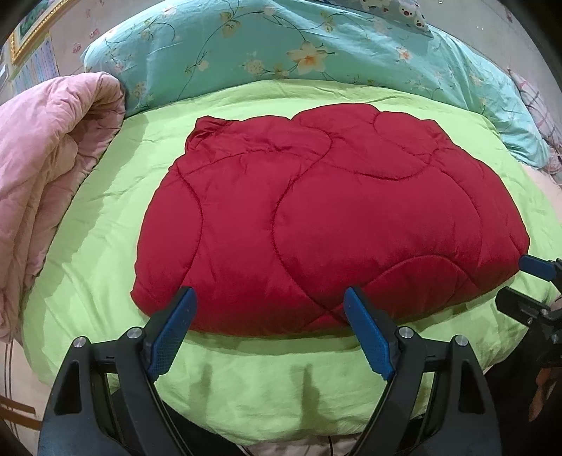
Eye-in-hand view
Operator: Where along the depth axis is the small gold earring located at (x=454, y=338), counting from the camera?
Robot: There isn't a small gold earring in this view.
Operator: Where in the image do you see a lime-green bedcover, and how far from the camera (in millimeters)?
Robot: (x=105, y=218), 316 mm
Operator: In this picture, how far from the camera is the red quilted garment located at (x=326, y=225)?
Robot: 155 mm
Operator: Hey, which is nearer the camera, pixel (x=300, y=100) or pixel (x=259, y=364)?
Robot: pixel (x=259, y=364)
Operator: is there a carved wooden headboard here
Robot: no
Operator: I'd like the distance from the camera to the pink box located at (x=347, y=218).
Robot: I don't see a pink box.
